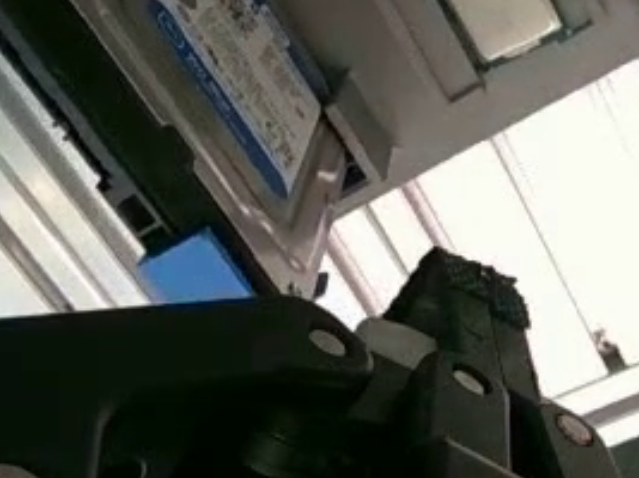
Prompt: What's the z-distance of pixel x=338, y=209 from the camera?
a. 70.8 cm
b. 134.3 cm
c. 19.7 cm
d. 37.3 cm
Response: d

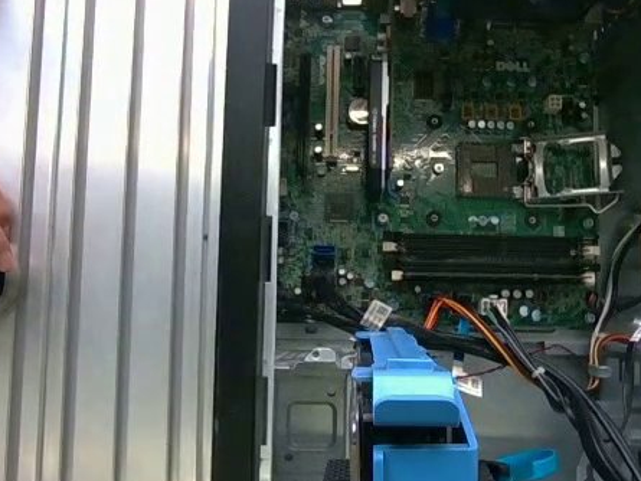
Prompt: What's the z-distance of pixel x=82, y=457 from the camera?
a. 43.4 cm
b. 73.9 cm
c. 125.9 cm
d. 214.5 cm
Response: a

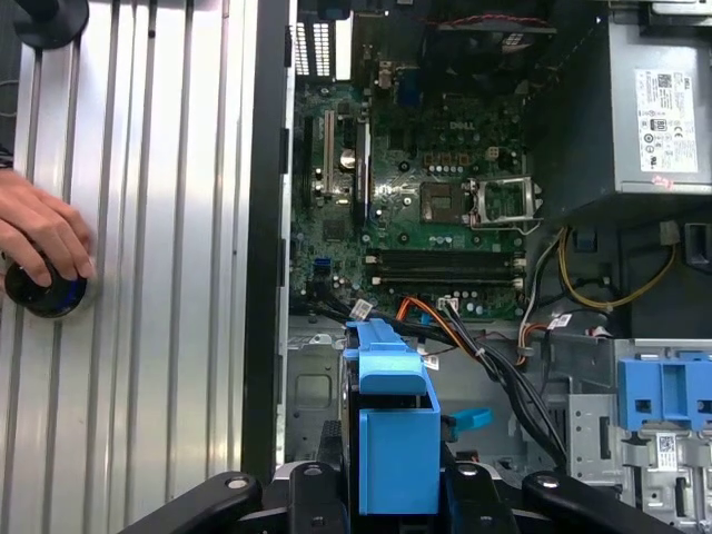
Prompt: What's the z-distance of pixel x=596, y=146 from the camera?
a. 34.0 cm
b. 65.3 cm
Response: a

